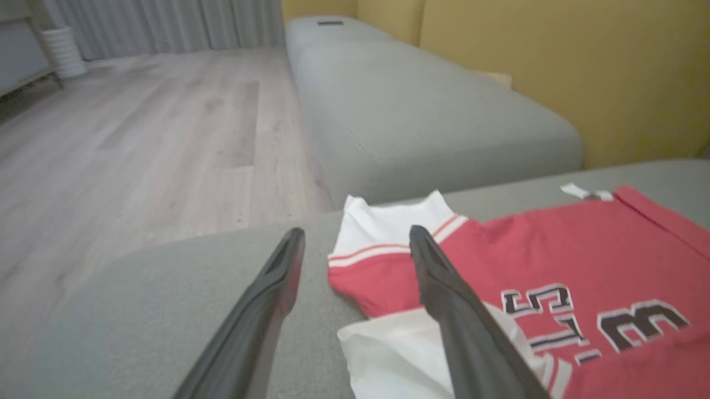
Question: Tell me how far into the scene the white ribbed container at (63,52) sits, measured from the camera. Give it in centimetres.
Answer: 200 centimetres

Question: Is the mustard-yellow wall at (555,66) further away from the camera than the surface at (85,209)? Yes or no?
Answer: no

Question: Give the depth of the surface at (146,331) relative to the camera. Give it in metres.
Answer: 0.22 metres

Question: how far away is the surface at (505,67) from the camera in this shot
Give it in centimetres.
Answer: 86 centimetres

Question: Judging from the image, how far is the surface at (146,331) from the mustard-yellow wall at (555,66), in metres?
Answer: 0.98 metres

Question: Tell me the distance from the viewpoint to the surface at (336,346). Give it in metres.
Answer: 0.20 metres

